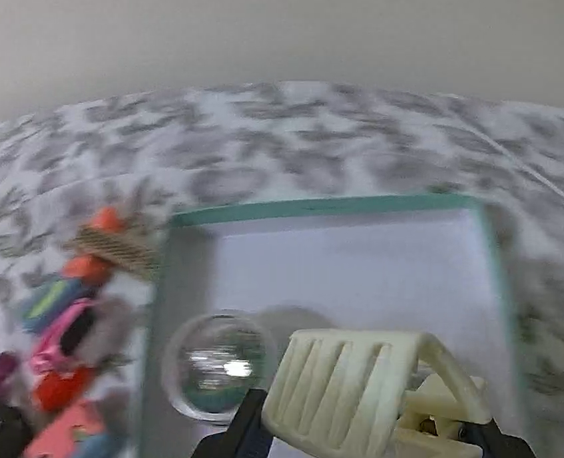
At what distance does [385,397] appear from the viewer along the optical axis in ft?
0.250

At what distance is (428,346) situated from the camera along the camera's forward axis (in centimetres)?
8.0

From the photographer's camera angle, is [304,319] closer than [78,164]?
Yes

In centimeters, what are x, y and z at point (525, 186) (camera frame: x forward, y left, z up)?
(31.3, -21.0, 4.4)

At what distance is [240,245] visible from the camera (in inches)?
12.22

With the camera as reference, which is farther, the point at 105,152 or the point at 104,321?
the point at 105,152

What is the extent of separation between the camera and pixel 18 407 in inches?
10.23

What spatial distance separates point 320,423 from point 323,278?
0.199 m

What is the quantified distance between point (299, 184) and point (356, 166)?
0.052m

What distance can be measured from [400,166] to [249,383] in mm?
222

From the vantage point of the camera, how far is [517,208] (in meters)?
0.301

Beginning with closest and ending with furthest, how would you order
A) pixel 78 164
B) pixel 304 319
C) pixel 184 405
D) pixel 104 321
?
pixel 184 405
pixel 304 319
pixel 104 321
pixel 78 164

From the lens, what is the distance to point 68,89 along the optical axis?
0.500 meters

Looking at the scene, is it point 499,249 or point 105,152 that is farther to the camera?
point 105,152

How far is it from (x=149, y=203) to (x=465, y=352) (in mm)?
285

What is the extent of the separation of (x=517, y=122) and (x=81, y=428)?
0.469m

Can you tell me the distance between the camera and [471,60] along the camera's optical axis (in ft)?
1.250

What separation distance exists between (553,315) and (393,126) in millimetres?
224

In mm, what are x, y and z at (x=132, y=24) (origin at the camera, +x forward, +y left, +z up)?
(422, 185, 245)

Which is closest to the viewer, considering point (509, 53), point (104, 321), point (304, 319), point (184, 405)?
point (184, 405)

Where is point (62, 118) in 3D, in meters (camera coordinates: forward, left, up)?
(0.486, 0.301, 0.157)

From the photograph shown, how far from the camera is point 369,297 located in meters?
0.270

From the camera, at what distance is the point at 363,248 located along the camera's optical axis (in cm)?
29.2
